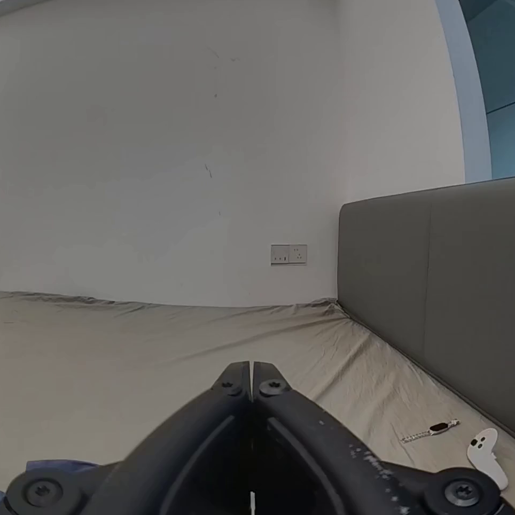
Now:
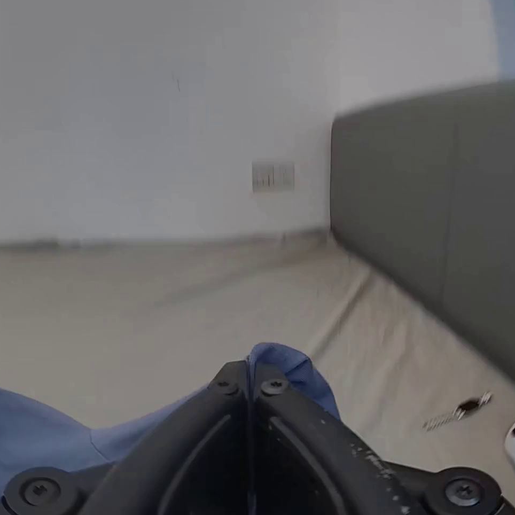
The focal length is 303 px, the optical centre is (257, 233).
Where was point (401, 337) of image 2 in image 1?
[389, 383]
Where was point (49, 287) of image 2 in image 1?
[95, 337]
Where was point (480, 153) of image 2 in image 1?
[447, 241]
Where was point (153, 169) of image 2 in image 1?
[185, 243]
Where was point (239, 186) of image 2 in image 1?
[258, 261]
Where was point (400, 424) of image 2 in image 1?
[384, 439]
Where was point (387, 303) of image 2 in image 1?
[381, 359]
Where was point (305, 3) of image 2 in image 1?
[318, 101]
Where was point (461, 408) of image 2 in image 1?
[432, 428]
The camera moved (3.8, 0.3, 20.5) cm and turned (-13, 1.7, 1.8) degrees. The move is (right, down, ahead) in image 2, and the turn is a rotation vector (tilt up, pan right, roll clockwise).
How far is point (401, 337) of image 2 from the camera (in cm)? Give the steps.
Same point in image 1: (389, 383)
Lens distortion: too large to triangulate
Depth by eye ≈ 54.8 cm
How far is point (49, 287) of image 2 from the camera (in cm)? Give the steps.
Same point in image 1: (95, 337)
Lens distortion: too large to triangulate
Depth by eye ≈ 76.9 cm
